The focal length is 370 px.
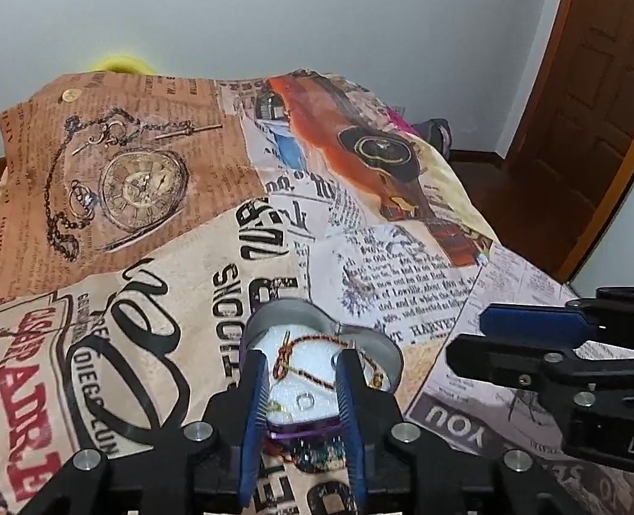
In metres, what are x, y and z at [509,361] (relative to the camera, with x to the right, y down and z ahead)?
(0.071, 0.038, 0.120)

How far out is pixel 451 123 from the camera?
181.6cm

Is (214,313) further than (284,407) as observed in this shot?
Yes

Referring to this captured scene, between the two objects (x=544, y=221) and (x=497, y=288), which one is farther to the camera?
(x=544, y=221)

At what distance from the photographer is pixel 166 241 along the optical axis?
0.409 m

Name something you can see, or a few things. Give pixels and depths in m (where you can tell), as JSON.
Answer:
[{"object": "small ring", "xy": [304, 399]}, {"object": "wooden door", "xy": [605, 42]}, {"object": "bedspread", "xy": [157, 302], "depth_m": 0.273}, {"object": "purple heart-shaped tin", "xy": [366, 346]}]

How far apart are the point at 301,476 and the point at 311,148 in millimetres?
517

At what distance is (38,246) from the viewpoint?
15.07 inches

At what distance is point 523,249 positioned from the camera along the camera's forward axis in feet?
4.951

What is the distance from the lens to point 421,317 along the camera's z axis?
28.8 centimetres

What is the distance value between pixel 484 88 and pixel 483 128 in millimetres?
275

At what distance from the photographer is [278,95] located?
2.303ft

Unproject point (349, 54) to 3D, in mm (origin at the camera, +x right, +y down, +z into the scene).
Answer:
(137, -830, 1357)

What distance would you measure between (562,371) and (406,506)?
0.233 feet

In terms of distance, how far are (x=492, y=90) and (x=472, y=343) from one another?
2.084 m

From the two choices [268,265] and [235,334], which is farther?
[268,265]

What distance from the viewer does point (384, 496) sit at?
6.2 cm

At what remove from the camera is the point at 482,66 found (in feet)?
5.268
